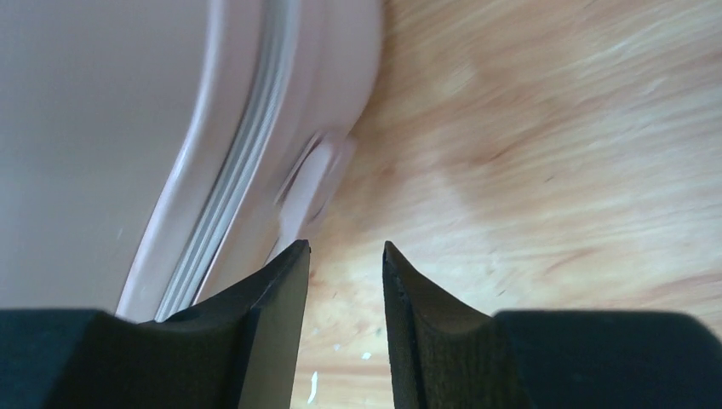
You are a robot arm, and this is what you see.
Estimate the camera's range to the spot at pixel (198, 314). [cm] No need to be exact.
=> Close to 7 centimeters.
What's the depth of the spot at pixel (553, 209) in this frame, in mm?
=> 190 millimeters or so.
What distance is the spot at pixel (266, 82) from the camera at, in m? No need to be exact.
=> 0.13 meters.
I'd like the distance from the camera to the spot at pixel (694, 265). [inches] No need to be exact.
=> The depth is 7 inches.
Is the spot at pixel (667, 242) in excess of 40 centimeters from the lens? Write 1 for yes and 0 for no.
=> 0
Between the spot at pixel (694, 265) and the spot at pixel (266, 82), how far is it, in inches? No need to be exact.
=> That's roughly 8 inches.
